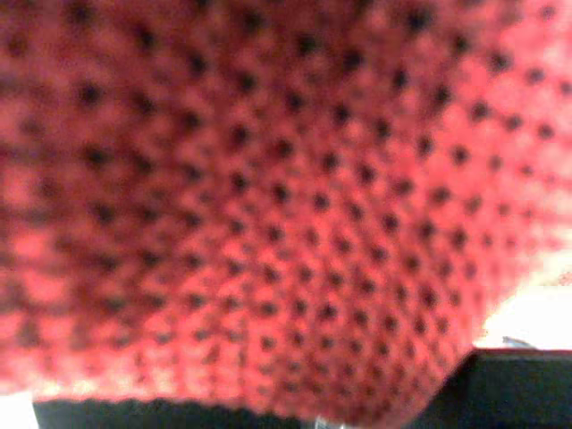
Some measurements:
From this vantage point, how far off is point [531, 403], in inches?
About 1.4 in.
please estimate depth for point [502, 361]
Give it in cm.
3.4 cm.
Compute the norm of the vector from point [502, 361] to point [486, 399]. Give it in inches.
Roughly 0.2 in in a straight line.
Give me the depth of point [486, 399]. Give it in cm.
About 3.5 cm from the camera.
